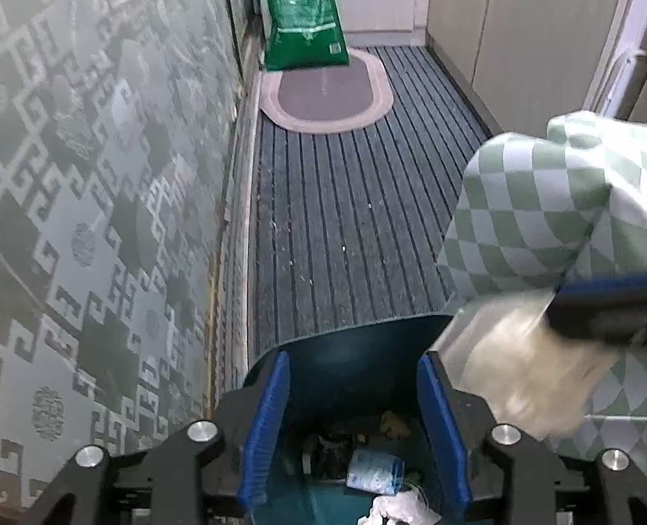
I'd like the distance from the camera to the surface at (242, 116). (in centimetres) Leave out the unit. 80.7
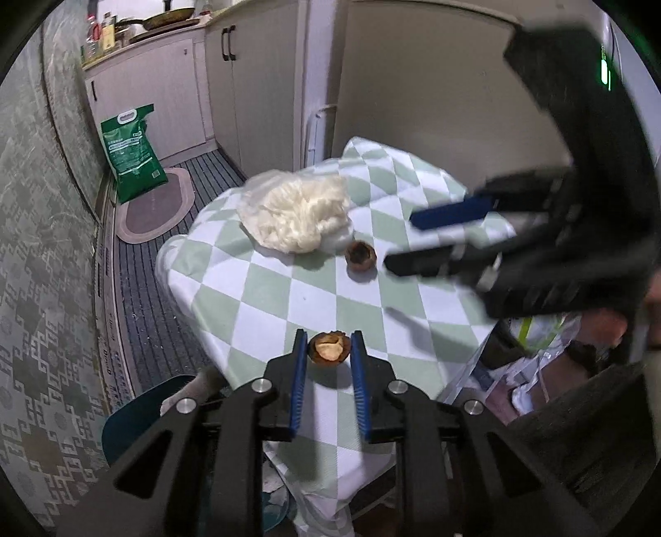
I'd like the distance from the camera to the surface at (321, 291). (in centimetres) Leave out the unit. 16.1
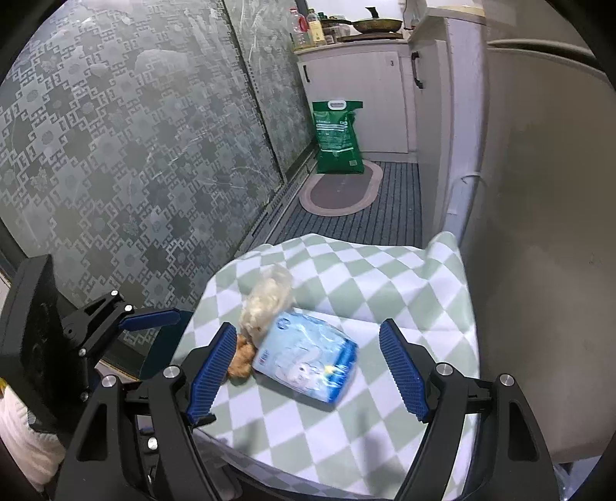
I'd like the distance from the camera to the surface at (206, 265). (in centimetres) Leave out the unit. 68.0
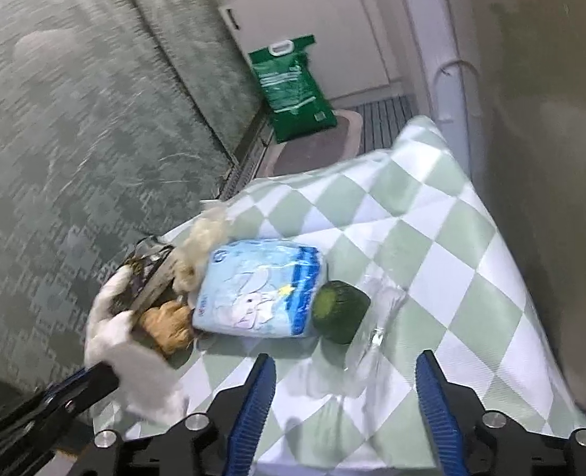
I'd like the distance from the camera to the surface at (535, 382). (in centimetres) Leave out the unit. 9.1
